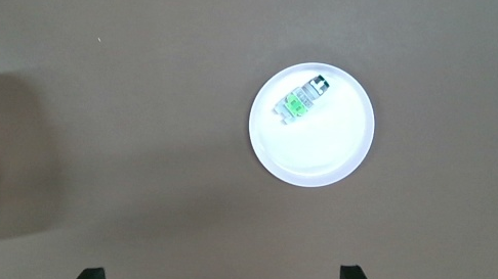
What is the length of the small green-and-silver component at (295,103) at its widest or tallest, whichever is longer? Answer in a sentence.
Judging from the image, the small green-and-silver component at (295,103) is about 7.9 cm long.
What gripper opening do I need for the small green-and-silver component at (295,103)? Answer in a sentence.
The physical width of the small green-and-silver component at (295,103) comes out to 3.5 cm.
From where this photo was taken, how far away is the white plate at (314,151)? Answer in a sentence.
From the lens, the white plate at (314,151) is about 60.3 cm away.
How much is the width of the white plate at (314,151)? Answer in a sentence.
Side to side, the width of the white plate at (314,151) is about 18.5 cm.
